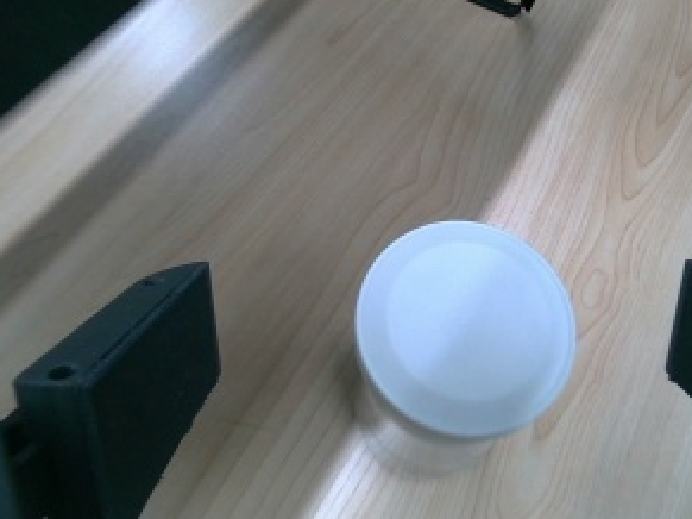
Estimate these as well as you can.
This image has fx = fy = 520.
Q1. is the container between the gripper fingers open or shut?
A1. it's shut, with its lid on.

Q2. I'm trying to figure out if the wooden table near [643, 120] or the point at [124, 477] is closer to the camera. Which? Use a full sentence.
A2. Of the wooden table near [643, 120] and the point at [124, 477], the lower depth value goes to the point at [124, 477].

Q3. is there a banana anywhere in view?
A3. no, there isn't one

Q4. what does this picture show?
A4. a round container with a white lid sits on a light wood-grain surface, with a black gripper finger on either side of it.

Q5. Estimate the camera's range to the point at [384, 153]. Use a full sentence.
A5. From where the picture was taken, the point at [384, 153] is about 34.6 centimeters away.

